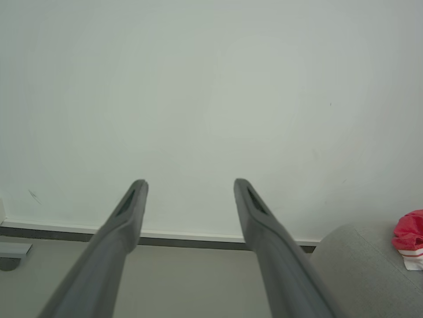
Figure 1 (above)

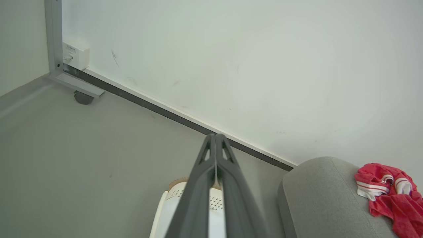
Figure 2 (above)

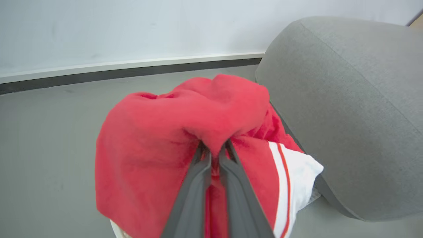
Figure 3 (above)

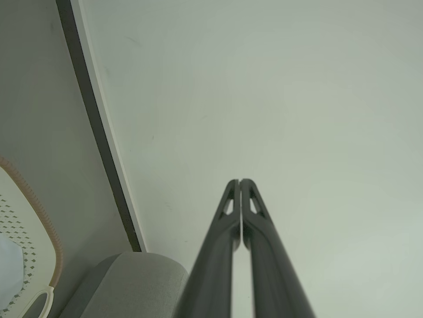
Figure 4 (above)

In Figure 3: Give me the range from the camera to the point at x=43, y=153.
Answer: Looks like 42.4 centimeters.
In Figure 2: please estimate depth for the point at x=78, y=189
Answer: I'd estimate 43.4 centimeters.
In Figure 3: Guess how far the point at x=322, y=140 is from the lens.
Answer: 40.4 centimeters or so.
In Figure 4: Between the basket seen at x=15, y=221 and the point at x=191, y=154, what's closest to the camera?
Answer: The basket seen at x=15, y=221 is closest.
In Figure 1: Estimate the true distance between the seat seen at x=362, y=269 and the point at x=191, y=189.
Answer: About 48.6 centimeters, straight-line.
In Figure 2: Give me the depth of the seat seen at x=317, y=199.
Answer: Close to 52.6 centimeters.
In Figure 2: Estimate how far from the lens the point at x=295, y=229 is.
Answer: The point at x=295, y=229 sits about 55.1 centimeters away.
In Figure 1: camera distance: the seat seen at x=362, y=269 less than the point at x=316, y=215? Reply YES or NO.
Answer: YES
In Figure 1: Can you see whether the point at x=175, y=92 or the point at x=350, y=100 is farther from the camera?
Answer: The point at x=350, y=100 is the more distant one.
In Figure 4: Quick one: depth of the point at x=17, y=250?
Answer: I'd say 43.0 centimeters.
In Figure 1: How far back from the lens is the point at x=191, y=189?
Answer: Around 71.1 centimeters.
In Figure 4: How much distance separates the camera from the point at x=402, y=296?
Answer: Roughly 92.7 centimeters.
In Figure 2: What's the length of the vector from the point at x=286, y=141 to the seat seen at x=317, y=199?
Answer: My estimate is 35.9 centimeters.
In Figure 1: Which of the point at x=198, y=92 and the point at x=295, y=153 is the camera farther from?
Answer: The point at x=295, y=153.
